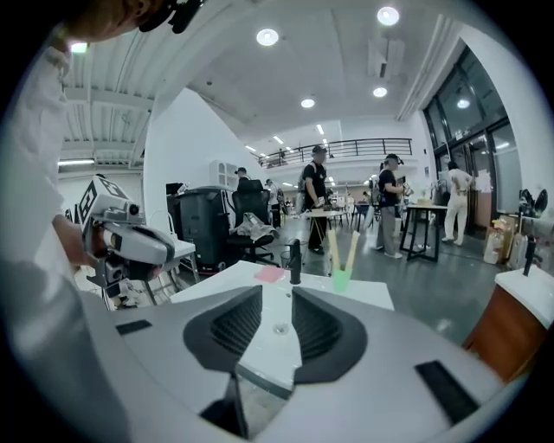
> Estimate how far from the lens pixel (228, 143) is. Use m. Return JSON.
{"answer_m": 3.13}
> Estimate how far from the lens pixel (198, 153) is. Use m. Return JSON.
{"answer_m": 2.36}
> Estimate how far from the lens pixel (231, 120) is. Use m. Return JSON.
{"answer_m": 5.69}
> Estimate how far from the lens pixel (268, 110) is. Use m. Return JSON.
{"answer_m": 5.10}
